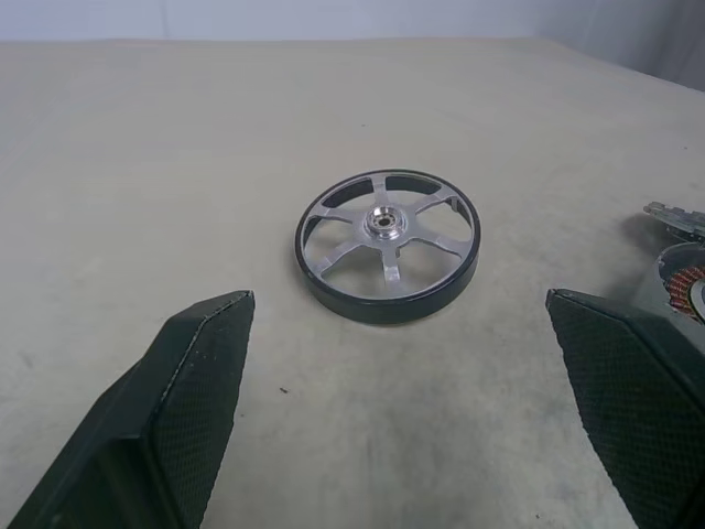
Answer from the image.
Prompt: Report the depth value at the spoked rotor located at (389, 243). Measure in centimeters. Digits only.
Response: 16.7

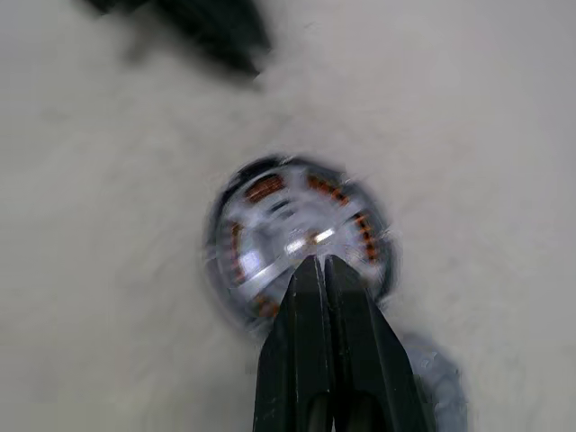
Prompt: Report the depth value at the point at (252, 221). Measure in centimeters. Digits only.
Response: 16.2

